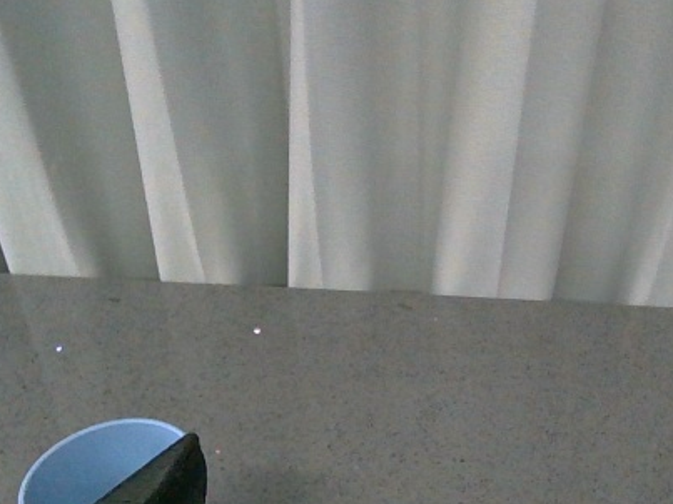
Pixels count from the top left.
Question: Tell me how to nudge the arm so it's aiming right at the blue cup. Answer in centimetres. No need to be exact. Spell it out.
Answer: Seventeen centimetres left, sixteen centimetres down.

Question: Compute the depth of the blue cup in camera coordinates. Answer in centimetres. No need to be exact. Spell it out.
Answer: Thirty-four centimetres.

